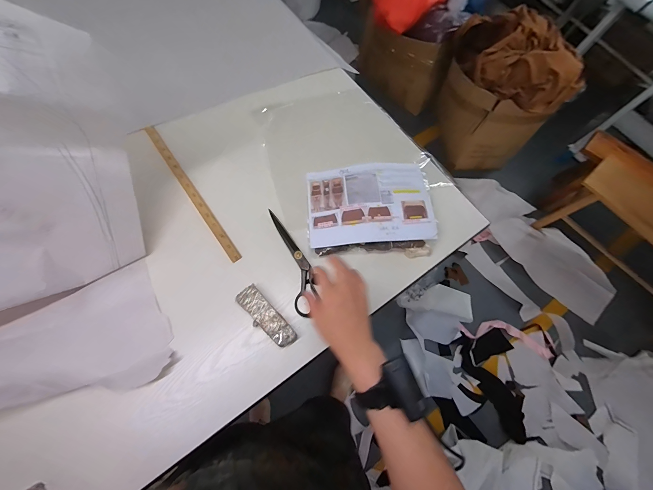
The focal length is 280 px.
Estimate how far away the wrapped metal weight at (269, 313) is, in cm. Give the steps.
Endpoints: (241, 290), (289, 345)
Physical size ≈ 15.4 cm
Apparent size = √((289 − 241)² + (345 − 290)²) = 73 px
Distance from the camera = focal length × physical size ÷ apparent size = 280 × 15.4 ÷ 73 = 59.1 cm
